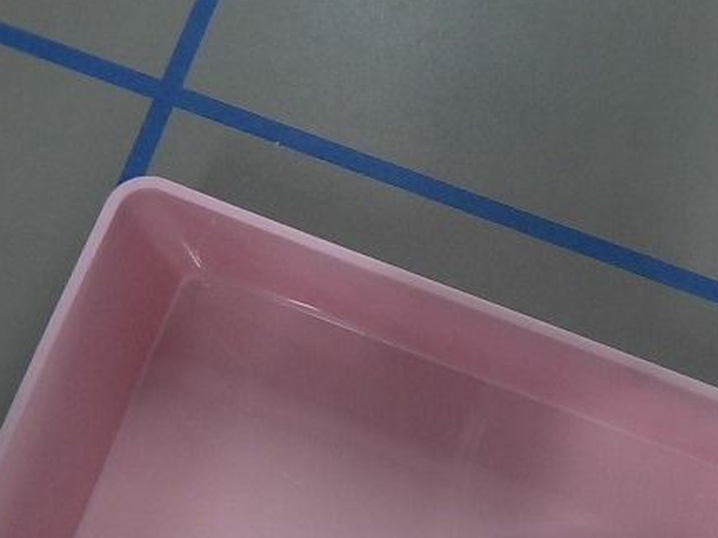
Tell me how far into the scene point (637, 295) sits, measured from the camera.
A) 36.7 centimeters B) 73.5 centimeters C) 18.4 centimeters
Answer:
A
Can you see whether point (319, 34) or point (142, 187) is farther from the camera?
A) point (319, 34) B) point (142, 187)
Answer:
A
point (637, 54) further than 100 centimeters from cam
A) No B) Yes
Answer:
A
What's the camera depth reading for point (682, 320)?
A) 36.7 centimeters B) 22.2 centimeters
Answer:
A
